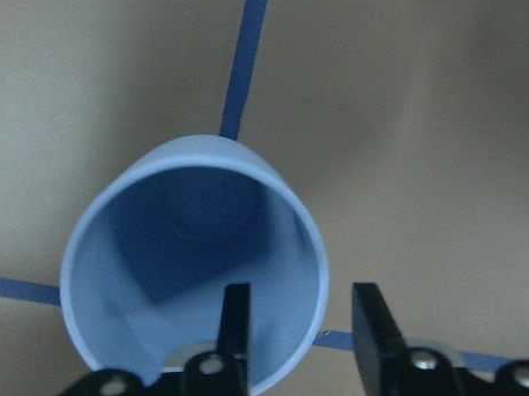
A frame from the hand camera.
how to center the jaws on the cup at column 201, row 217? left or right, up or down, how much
Correction is 0.041 m left and 0.001 m up.

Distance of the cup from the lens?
About 0.259 m from the camera.

